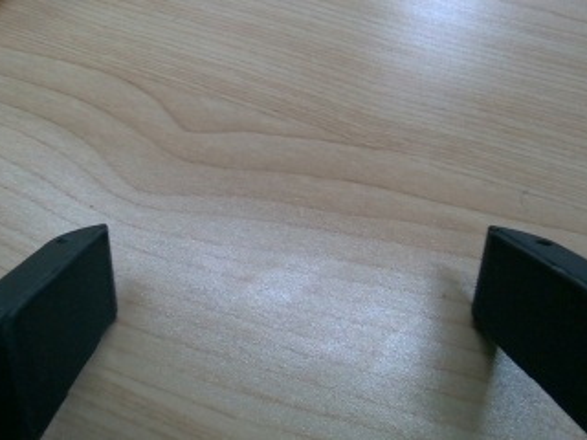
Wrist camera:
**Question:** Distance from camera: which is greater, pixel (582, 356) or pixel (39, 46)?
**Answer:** Looking at pixel (582, 356) and pixel (39, 46), the one further back is pixel (39, 46).

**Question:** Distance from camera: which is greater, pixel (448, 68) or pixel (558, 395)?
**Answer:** Looking at pixel (448, 68) and pixel (558, 395), the one further back is pixel (448, 68).

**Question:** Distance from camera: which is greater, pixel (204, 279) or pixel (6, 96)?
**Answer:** Looking at pixel (204, 279) and pixel (6, 96), the one further back is pixel (6, 96).

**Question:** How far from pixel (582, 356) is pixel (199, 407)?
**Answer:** The segment joining pixel (199, 407) and pixel (582, 356) has a length of 73 mm.

